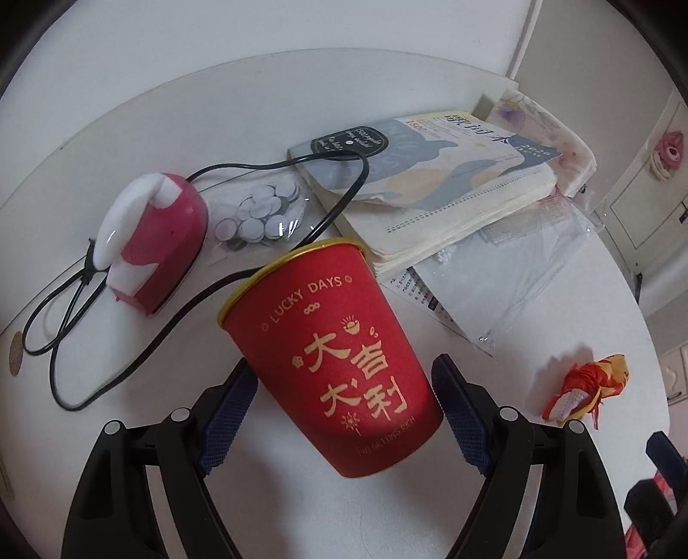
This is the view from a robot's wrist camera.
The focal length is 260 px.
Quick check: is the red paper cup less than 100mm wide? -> yes
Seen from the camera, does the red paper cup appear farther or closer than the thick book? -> closer
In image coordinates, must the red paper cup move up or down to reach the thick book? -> up
